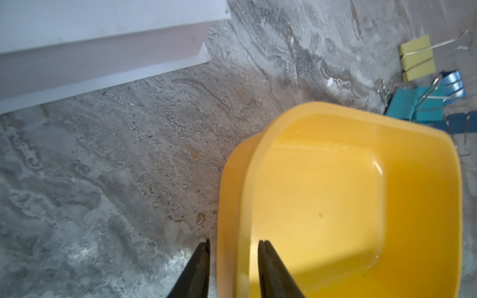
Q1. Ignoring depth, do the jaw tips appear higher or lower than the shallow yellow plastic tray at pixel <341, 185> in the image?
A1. In the image, the jaw tips appear lower than the shallow yellow plastic tray at pixel <341, 185>.

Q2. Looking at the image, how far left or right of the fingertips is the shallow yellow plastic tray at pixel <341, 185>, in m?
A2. For the shallow yellow plastic tray at pixel <341, 185>: 0.112 metres right.

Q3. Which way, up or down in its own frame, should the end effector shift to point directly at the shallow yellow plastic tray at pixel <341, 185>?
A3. In the end effector's frame, the vertical direction toward the shallow yellow plastic tray at pixel <341, 185> is down.

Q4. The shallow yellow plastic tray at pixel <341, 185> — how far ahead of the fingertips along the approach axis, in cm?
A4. 7.9 centimetres ahead.

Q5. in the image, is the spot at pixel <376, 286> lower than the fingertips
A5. Yes.

